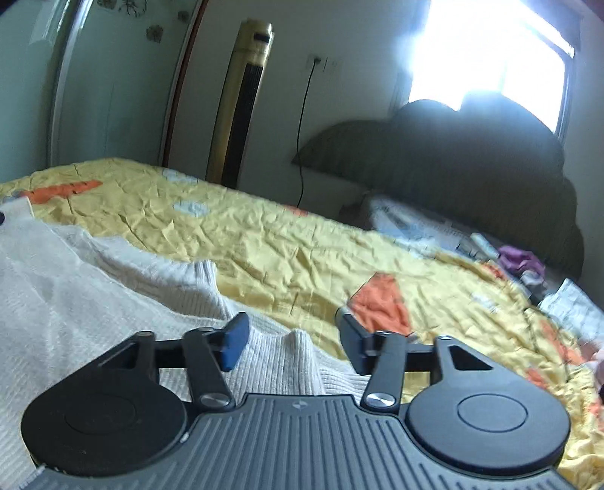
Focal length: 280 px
1. What's the z-distance of the gold tower fan at pixel (x=242, y=109) from the camera?
1. 880 mm 2. 490 mm
1
2. Depth estimate for the dark headboard at pixel (x=472, y=170), please.
1. 2205 mm 2. 633 mm 3. 1182 mm
3
3. How much farther than the sweater at pixel (x=94, y=287) is the spot at (x=478, y=335) from the camera?
1. 319 mm 2. 133 mm 3. 85 mm 4. 206 mm
2
4. the spot at (x=447, y=182) or the spot at (x=391, y=349) nearer to camera
1. the spot at (x=447, y=182) 2. the spot at (x=391, y=349)
2
